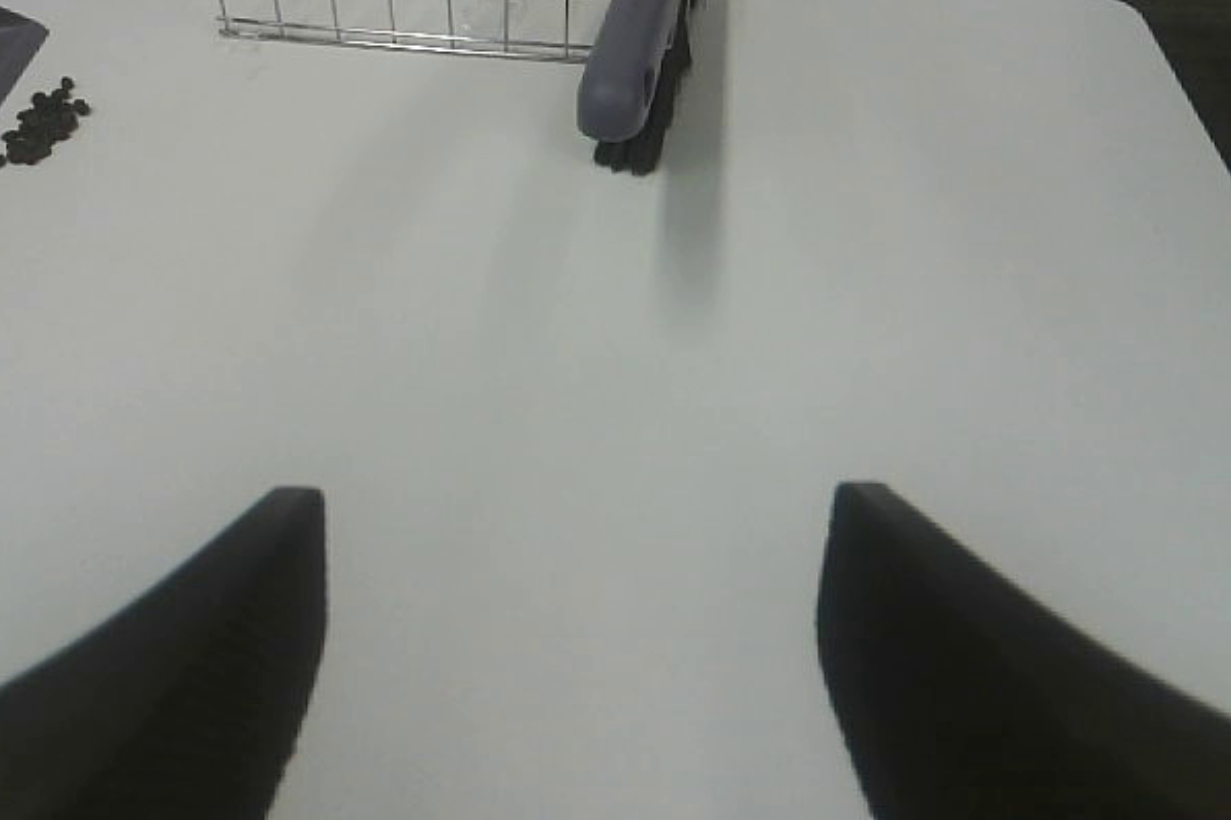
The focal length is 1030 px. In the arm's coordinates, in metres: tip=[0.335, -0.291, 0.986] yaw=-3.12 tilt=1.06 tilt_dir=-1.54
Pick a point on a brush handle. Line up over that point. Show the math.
Brush handle: at (616, 96)
Where the gripper would land: below the image
Gap right in the image ≈ 0.019 m
Gap up in the image ≈ 0.253 m
Image right, in the arm's axes = (cos(yaw), sin(yaw)) = (cos(-3.12), sin(-3.12)) = (-1.000, -0.022)
Image up, in the arm's axes = (-sin(yaw), cos(yaw)) = (0.022, -1.000)
Move = gap right · image right + gap up · image up = 0.019 · (-1.000, -0.022) + 0.253 · (0.022, -1.000) = (-0.013, -0.253) m
Goal = tip + move = (0.335, -0.291) + (-0.013, -0.253) = (0.322, -0.544) m
Length of the move = √((-0.013)² + (-0.253)²) = 0.253 m
Lined up before moving (within 0.02 m)? 0.253 ≥ 0.02, so no
